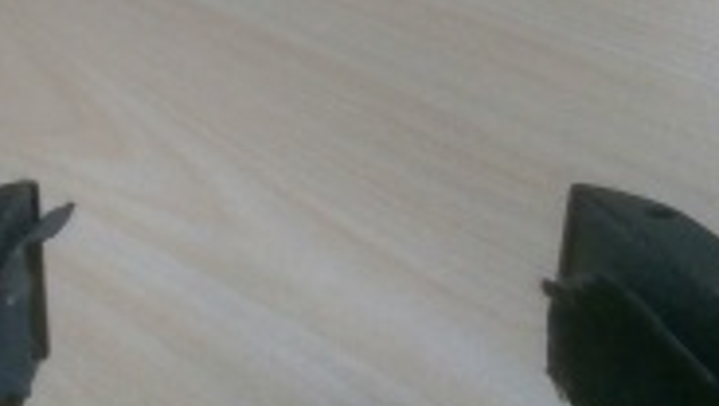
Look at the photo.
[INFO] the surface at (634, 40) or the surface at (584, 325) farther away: The surface at (634, 40)
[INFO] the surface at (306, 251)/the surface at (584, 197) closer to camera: The surface at (584, 197)
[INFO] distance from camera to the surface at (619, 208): 9.5 centimetres
